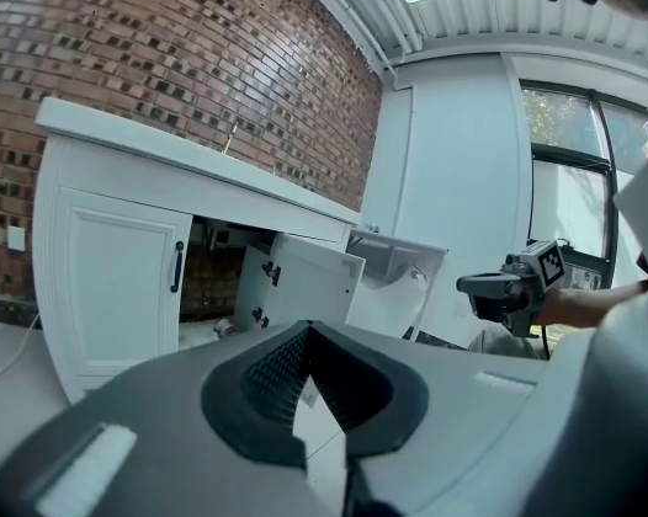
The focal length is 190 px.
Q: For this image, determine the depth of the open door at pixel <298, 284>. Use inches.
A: 20.2 inches
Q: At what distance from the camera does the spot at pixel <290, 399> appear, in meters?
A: 0.092 meters
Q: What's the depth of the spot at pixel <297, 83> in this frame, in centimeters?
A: 83.9 centimeters
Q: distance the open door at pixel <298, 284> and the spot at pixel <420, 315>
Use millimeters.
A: 1205 millimeters
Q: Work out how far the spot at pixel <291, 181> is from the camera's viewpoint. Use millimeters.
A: 1065 millimeters
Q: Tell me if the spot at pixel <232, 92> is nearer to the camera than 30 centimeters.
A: no
